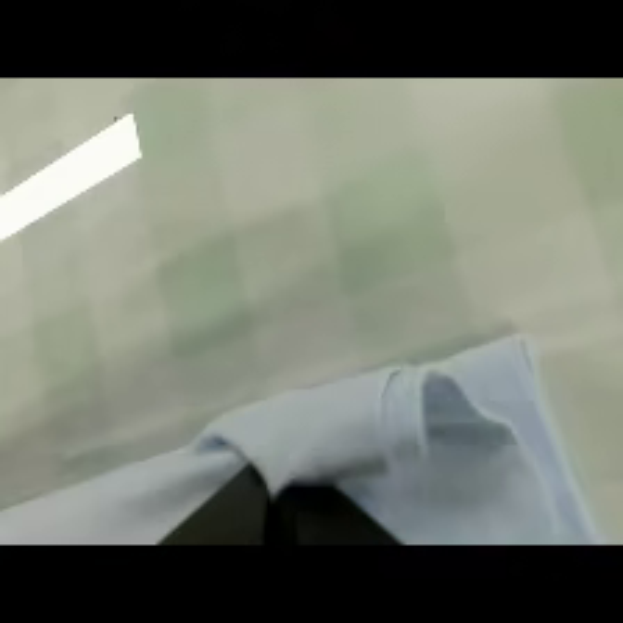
more distant of the spot at x=137, y=168 / the spot at x=579, y=304	the spot at x=137, y=168
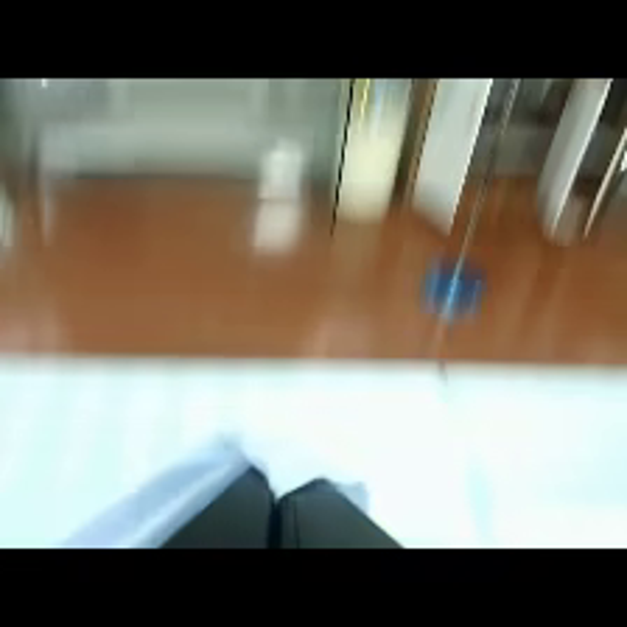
more distant of the spot at x=331, y=522 / the spot at x=572, y=230	the spot at x=572, y=230
